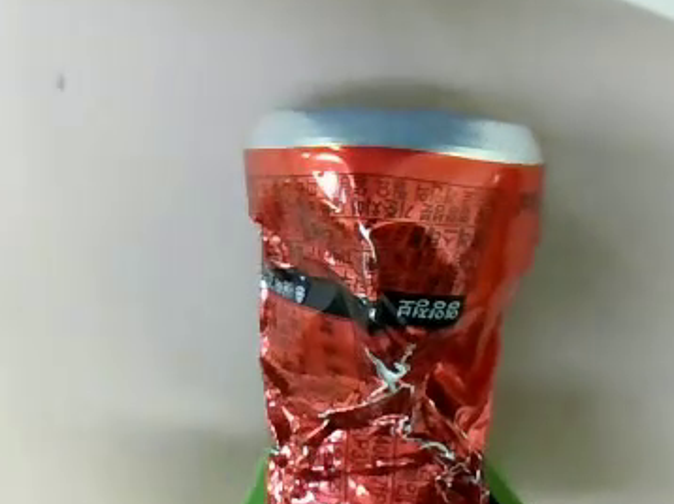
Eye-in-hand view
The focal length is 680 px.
From where this photo was taken, how far away is point column 302, row 382? (in mm)
102
Please report the distance between the lens and the red can at column 386, row 457. (in mm)
100
What's the distance to point column 514, row 354 from the camera position? (in mm)
124
quick q: point column 117, row 467 under 100 millimeters from the cam?
Nope
Find the distance between point column 95, row 57 and the camera. (in mm)
117
At what distance from the camera does point column 484, row 362 appear? (in mm)
101
Give the depth of point column 119, row 59 relative to the camera. (in mm)
117
How much distance separates the camera from point column 386, row 63? (in mm)
114
